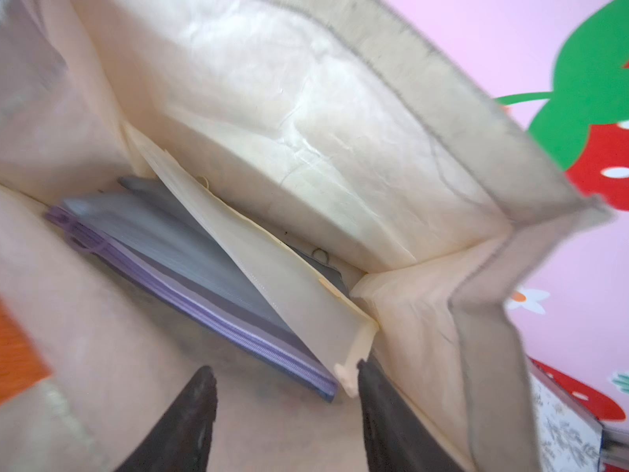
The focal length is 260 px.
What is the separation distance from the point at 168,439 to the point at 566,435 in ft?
1.779

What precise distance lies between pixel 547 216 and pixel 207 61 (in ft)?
0.714

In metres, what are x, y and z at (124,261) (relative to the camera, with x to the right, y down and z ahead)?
(-0.120, 0.015, 0.155)

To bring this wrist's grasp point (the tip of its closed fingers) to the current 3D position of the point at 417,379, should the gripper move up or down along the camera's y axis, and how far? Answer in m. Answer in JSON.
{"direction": "down", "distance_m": 0.031}

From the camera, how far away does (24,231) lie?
10.5 centimetres

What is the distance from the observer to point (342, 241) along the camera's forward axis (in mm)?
317

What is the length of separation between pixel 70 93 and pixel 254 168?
174 mm

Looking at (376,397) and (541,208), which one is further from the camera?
(541,208)

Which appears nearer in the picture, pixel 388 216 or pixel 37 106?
pixel 37 106

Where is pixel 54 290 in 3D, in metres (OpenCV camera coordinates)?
(-0.118, 0.023, 0.108)

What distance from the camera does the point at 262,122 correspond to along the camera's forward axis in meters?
0.234

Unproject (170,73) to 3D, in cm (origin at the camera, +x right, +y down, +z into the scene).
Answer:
(-10.6, -11.2, 18.2)

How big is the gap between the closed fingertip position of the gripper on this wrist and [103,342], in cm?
9.8

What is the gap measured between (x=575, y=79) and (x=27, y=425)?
359 mm

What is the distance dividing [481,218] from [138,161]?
0.787 feet

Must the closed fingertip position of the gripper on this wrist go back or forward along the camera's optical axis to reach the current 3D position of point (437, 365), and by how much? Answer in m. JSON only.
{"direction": "forward", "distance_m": 0.056}

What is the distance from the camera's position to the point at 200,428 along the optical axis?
0.078 metres

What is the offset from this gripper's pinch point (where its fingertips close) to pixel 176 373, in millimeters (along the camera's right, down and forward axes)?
(-81, 35, 70)

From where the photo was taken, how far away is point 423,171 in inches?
7.07

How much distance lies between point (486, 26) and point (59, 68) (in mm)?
277

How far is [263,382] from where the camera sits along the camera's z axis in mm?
207

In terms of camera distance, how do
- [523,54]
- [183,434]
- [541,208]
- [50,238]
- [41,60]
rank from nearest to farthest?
[183,434] → [41,60] → [50,238] → [541,208] → [523,54]

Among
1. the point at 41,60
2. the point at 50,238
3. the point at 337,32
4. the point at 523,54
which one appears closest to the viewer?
the point at 41,60

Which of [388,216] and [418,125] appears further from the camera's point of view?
[388,216]

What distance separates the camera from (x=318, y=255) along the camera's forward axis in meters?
0.345

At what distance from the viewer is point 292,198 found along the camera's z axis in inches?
11.64

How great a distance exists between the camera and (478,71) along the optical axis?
9.28 inches
